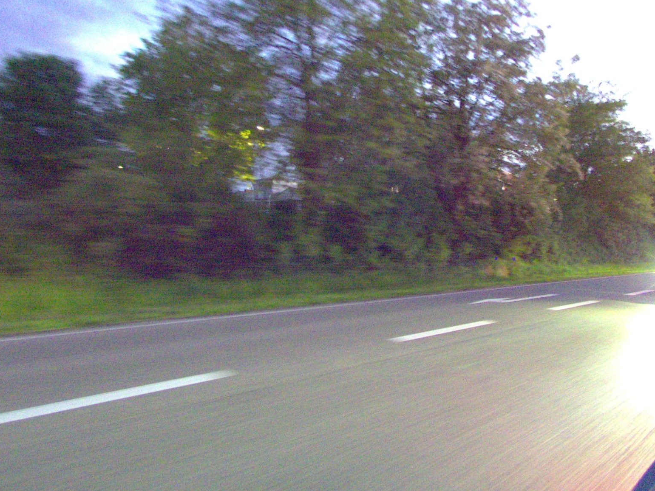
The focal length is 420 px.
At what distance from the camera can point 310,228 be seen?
1583cm

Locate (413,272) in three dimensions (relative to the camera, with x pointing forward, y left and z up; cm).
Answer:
(1691, -348, -105)

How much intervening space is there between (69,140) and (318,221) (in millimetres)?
17670

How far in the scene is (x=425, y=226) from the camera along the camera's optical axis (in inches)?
826

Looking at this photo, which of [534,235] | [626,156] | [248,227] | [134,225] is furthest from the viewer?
[626,156]

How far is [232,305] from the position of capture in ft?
34.1

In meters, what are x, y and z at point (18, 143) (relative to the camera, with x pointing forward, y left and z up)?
(21.36, 15.32, 4.87)

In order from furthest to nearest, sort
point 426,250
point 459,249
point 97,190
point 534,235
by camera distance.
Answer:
1. point 534,235
2. point 459,249
3. point 426,250
4. point 97,190

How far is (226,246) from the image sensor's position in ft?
43.4

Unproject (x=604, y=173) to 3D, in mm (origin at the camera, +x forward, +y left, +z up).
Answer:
(31272, -20907, 5224)

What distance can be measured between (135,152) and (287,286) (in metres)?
6.17

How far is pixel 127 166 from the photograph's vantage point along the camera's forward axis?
12.2m

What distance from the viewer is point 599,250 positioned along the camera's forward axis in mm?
34988

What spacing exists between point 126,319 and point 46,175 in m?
17.7

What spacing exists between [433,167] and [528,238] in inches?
263

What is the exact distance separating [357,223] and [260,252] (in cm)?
543

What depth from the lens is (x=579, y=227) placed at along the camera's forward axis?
33645 mm

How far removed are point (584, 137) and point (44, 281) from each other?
127 feet

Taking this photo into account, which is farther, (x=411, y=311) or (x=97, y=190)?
(x=97, y=190)

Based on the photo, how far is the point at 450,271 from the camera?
18.4 metres

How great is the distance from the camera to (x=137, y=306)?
9.77 meters

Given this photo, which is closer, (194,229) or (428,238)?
(194,229)

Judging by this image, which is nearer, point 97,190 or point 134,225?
point 97,190
